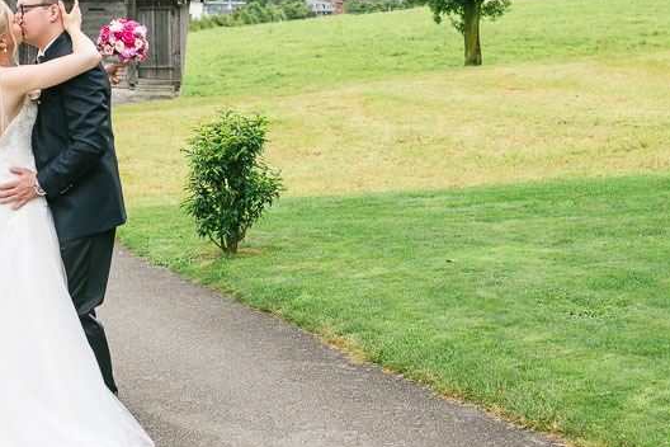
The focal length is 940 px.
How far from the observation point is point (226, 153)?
36.5 feet

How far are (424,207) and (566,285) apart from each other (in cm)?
606

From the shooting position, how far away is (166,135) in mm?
27297

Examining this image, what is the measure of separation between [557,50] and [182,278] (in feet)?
146

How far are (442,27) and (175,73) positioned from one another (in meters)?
30.9

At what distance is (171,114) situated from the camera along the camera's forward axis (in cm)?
3185

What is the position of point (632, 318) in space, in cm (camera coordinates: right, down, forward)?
(263, 83, 850)

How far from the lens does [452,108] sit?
101ft

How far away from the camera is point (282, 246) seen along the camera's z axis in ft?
40.8

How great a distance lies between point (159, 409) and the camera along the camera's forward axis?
6640 millimetres

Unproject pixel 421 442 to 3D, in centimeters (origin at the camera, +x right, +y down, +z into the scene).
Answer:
(54, 136, 604)

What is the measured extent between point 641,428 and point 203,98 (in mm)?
34379

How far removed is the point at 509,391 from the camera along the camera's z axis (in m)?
6.81

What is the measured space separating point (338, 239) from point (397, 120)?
16491 mm

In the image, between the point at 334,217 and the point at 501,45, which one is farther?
the point at 501,45

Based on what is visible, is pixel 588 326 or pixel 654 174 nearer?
pixel 588 326

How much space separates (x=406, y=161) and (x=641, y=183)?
24.0 feet

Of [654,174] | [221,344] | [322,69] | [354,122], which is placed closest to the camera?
[221,344]

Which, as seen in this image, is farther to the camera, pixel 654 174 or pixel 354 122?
pixel 354 122

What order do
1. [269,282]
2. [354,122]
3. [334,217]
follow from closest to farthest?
1. [269,282]
2. [334,217]
3. [354,122]

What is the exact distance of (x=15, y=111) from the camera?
5.72m

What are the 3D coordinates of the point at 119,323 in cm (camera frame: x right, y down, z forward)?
(-204, 94, 896)

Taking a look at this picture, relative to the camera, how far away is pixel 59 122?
5742mm
